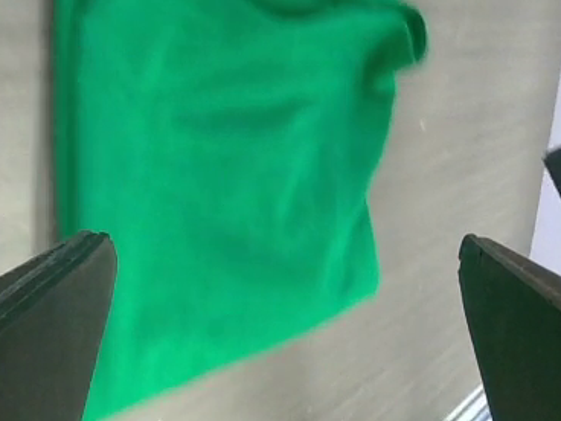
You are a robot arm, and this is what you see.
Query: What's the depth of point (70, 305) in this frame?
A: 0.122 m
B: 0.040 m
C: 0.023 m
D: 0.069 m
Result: A
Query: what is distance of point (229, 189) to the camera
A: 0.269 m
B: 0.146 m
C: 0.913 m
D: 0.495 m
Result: A
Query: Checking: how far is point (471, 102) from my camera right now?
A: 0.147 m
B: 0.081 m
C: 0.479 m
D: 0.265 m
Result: C
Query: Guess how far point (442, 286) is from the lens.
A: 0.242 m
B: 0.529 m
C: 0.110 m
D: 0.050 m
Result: B
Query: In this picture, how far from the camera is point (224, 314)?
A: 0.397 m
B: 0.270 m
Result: B
